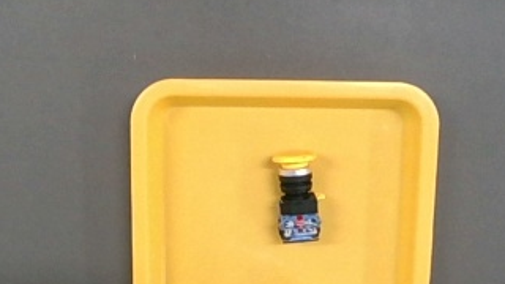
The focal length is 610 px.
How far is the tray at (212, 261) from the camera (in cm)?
54.0
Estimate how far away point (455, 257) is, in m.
0.565
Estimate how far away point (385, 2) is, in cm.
53.2
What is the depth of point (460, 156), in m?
0.550
